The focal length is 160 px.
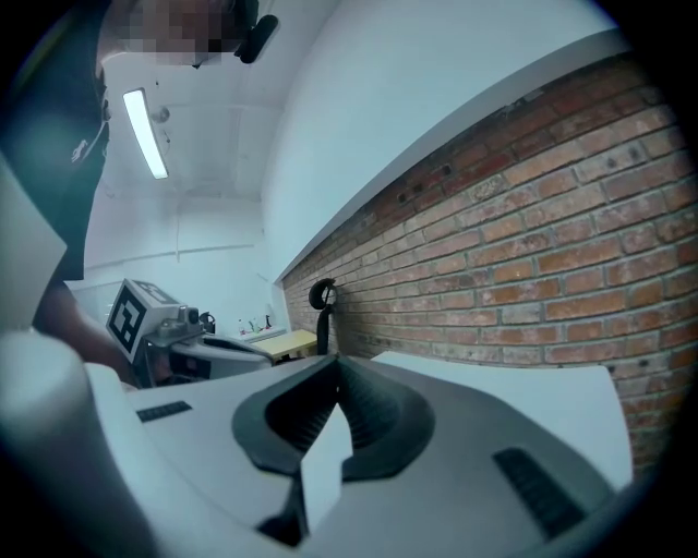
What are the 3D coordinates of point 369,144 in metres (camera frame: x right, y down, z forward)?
(0.082, -0.461, 0.480)

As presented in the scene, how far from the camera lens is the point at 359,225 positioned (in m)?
0.788

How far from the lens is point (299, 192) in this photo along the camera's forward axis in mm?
1049

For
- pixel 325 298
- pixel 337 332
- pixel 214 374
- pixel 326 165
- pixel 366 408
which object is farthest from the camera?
pixel 337 332

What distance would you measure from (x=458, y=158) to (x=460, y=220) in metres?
0.192

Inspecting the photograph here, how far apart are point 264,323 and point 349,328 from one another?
170.0 centimetres

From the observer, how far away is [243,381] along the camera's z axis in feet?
0.211

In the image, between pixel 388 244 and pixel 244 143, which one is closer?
pixel 388 244

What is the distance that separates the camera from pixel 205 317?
160.5 centimetres

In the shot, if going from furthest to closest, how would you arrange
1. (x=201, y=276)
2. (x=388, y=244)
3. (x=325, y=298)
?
1. (x=201, y=276)
2. (x=325, y=298)
3. (x=388, y=244)

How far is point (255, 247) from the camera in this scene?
7.613 ft

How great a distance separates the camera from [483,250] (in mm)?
369

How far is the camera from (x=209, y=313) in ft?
5.929

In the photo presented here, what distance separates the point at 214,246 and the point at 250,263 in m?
0.594

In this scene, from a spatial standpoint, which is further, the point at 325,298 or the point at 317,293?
the point at 325,298

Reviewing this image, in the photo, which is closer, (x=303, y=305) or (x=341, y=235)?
(x=341, y=235)

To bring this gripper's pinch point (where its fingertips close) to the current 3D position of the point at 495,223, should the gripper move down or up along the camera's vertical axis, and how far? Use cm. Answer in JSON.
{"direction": "up", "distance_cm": 19.1}

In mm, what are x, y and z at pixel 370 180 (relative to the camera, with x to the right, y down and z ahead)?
(84, -327, 508)

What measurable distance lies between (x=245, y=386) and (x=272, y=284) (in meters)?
2.437

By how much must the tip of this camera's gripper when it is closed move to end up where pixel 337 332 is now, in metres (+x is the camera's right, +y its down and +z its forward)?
(-0.047, 0.327, 0.982)

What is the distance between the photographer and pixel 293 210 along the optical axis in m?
1.174

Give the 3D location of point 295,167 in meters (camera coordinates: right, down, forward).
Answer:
(-0.380, -0.830, 1.086)

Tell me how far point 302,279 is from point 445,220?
52.91 inches

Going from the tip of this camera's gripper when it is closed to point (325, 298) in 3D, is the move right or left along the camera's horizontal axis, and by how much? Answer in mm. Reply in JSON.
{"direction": "left", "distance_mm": 104}

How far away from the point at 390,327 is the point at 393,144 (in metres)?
0.681

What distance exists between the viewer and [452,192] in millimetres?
414

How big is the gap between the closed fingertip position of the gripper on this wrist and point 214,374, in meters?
0.124
